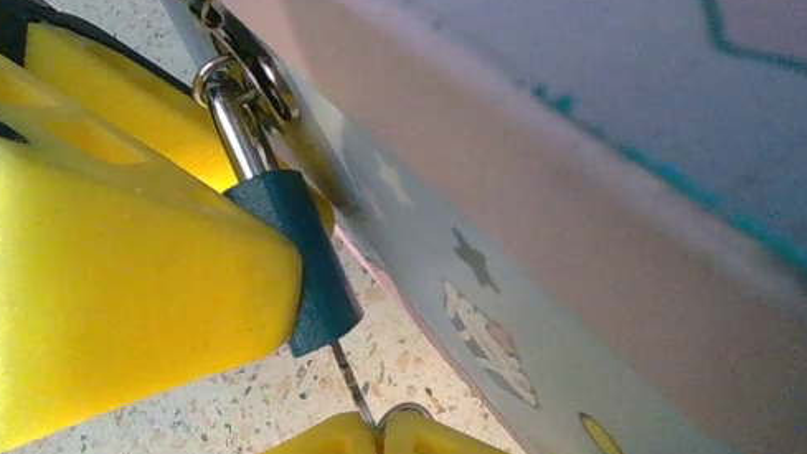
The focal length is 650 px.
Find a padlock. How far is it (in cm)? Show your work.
Pixel: (269, 192)
Endpoints: (211, 62), (331, 343)
Size in the image = √((331 − 211)² + (343 − 62)²) = 306 px
Physical size ≈ 4.4 cm
Depth = focal length × physical size / size in the image = 650 × 4.4 / 306 = 9.3 cm
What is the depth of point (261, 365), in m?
0.18
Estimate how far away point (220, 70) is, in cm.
9.3
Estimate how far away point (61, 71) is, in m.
0.11
